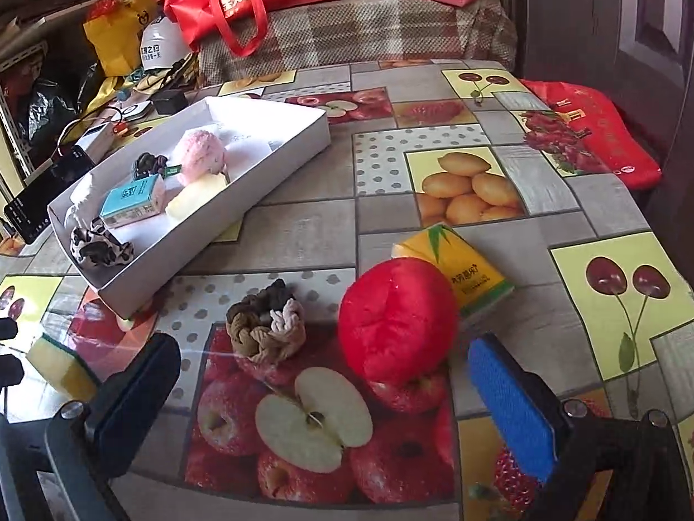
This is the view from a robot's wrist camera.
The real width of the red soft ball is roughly 2.5 in.
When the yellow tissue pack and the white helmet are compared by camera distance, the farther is the white helmet.
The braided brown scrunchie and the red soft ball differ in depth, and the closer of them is the red soft ball.
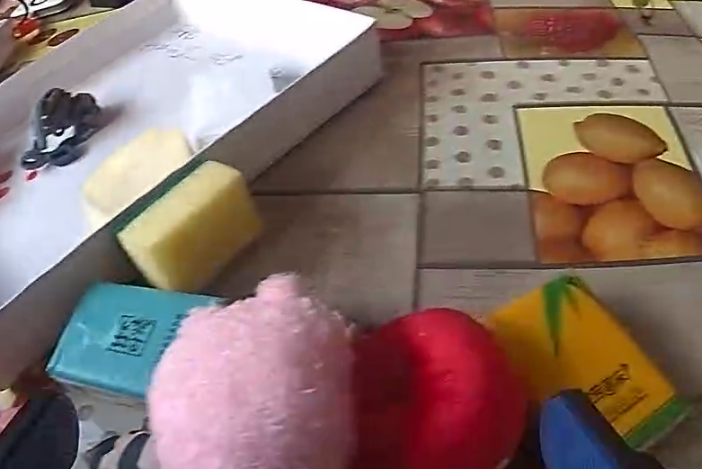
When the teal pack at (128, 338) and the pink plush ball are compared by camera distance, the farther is the teal pack.
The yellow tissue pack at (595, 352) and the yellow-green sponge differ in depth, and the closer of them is the yellow tissue pack.
